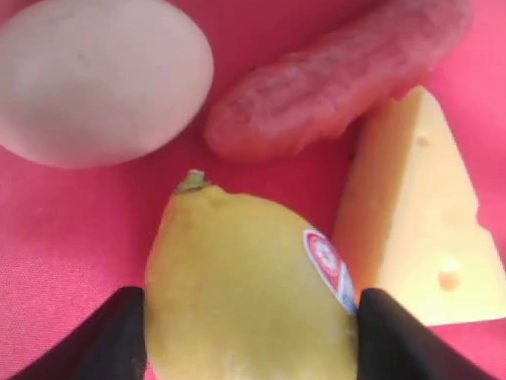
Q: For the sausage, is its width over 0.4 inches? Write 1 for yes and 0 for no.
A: 1
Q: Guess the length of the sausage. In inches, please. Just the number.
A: 3.5
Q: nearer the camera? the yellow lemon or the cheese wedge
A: yellow lemon
